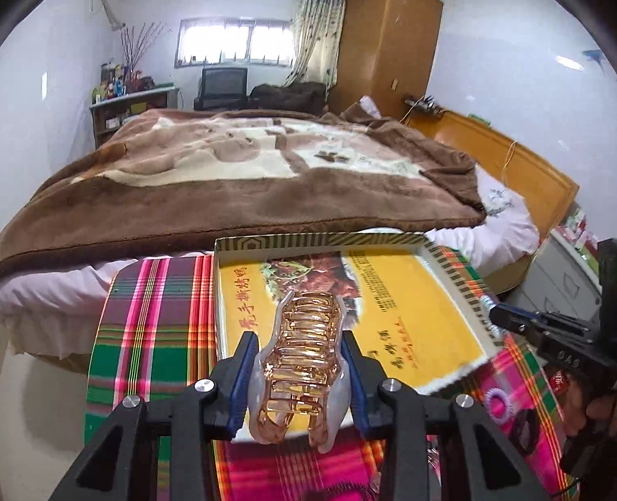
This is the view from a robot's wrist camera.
[request] Okay, the surface at (115, 209) versus the surface at (235, 465): which one's closer to the camera? Return JSON.
[reply] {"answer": "surface at (235, 465)"}
[request] At what distance from the camera does the surface at (371, 97) appear? In cm, please. A rough figure will do. Return JSON.
[reply] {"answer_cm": 164}
[request] Which one is deeper in the image, the surface at (166, 144) or the surface at (446, 271)? Return JSON.
[reply] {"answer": "surface at (166, 144)"}
